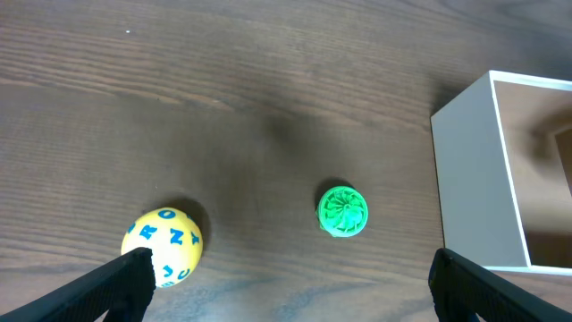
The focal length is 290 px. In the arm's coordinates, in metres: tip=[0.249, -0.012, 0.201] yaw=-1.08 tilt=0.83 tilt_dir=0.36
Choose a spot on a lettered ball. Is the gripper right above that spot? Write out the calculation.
Lettered ball: pixel (164, 232)
Spot straight below the gripper: (256, 269)
Error right in the image ≈ -0.078 m
Error up in the image ≈ 0.027 m
Image right, in the arm's axes = (cos(yaw), sin(yaw)) = (cos(-1.08), sin(-1.08)) = (0.471, -0.882)
Image up, in the arm's axes = (-sin(yaw), cos(yaw)) = (0.882, 0.471)
Move = error right × image right + error up × image up = -0.078 × (0.471, -0.882) + 0.027 × (0.882, 0.471) = (-0.013, 0.082) m
Goal = tip + move = (0.249, -0.012) + (-0.013, 0.082) = (0.236, 0.070) m
Length of the move = √((-0.013)² + 0.082²) = 0.083 m
Lined up (within 0.02 m)? 0.083 ≥ 0.02, so no
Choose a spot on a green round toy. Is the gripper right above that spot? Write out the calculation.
Green round toy: pixel (342, 206)
Spot straight below the gripper: (256, 269)
Error right in the image ≈ 0.085 m
Error up in the image ≈ 0.061 m
Image right, in the arm's axes = (cos(yaw), sin(yaw)) = (cos(-1.08), sin(-1.08)) = (0.471, -0.882)
Image up, in the arm's axes = (-sin(yaw), cos(yaw)) = (0.882, 0.471)
Move = error right × image right + error up × image up = 0.085 × (0.471, -0.882) + 0.061 × (0.882, 0.471) = (0.094, -0.046) m
Goal = tip + move = (0.249, -0.012) + (0.094, -0.046) = (0.343, -0.058) m
Length of the move = √(0.094² + (-0.046)²) = 0.105 m
Lined up (within 0.02 m)? 0.105 ≥ 0.02, so no
